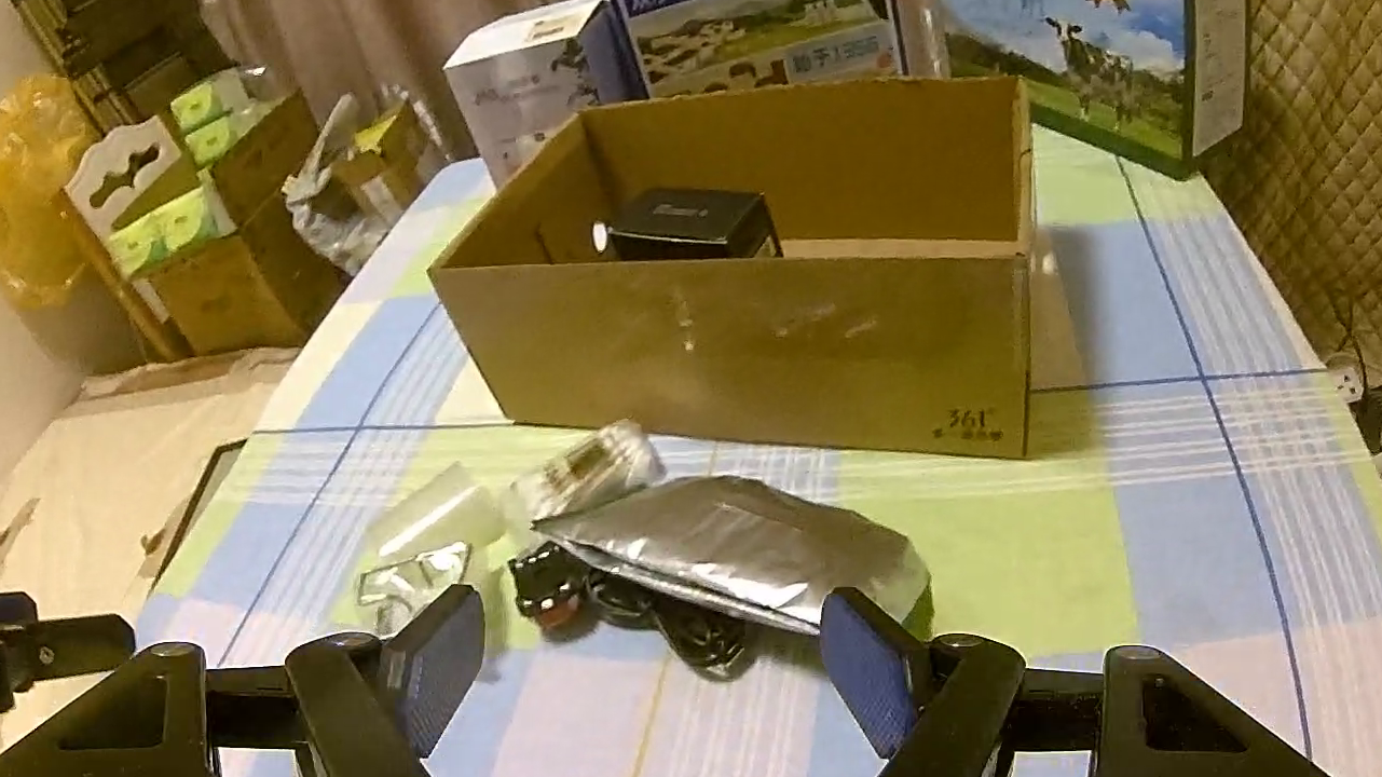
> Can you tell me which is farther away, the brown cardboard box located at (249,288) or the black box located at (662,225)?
The brown cardboard box is farther.
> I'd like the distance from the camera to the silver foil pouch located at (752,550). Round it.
Maybe 35cm.
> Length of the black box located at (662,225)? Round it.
About 9cm.
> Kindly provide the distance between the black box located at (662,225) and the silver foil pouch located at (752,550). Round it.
Somewhere around 18cm.
